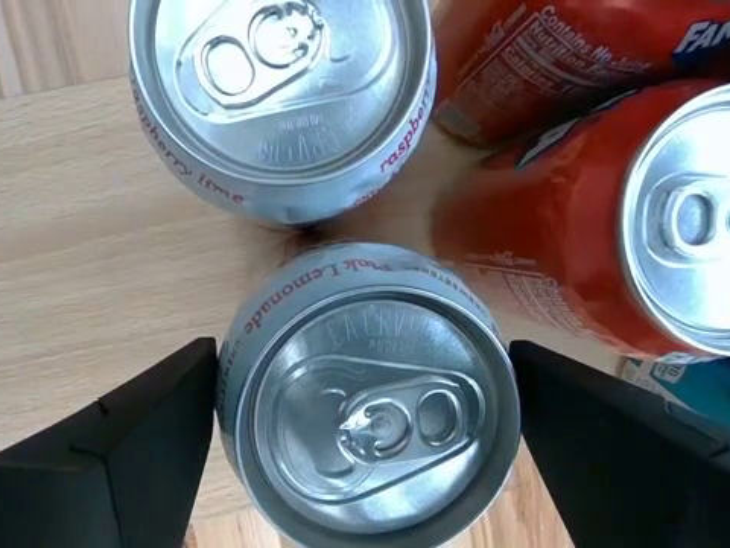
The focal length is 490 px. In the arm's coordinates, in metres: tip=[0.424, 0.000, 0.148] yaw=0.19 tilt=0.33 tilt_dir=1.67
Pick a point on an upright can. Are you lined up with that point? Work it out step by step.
Upright can: at (365, 395)
Where the gripper would land: (376, 357)
Gap right in the picture ≈ -0.004 m
Gap up in the picture ≈ -0.004 m
Picture right, in the arm's axes = (cos(yaw), sin(yaw)) = (cos(0.19), sin(0.19)) = (0.982, 0.189)
Picture up, in the arm's axes = (-sin(yaw), cos(yaw)) = (-0.189, 0.982)
Move = gap right × picture right + gap up × picture up = -0.004 × (0.982, 0.189) + (-0.004) × (-0.189, 0.982) = (-0.003, -0.005) m
Target = tip + move = (0.424, 0.000) + (-0.003, -0.005) = (0.421, -0.005) m
Distance to move = √((-0.003)² + (-0.005)²) = 0.006 m
Lined up (within 0.02 m)? 0.006 < 0.02, so yes
